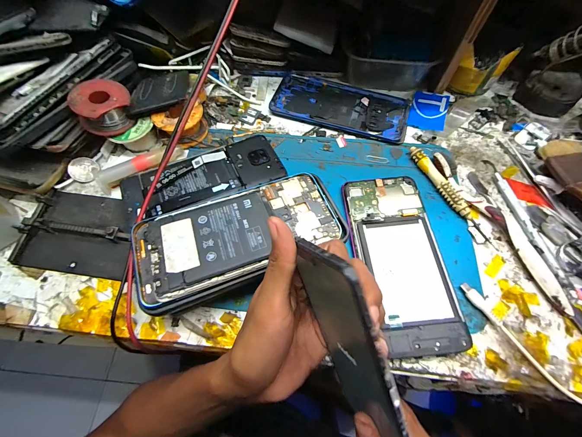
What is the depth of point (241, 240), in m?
0.22
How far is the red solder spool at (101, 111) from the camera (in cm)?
27.9
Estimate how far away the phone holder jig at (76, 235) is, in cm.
25.8
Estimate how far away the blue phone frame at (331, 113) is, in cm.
33.4
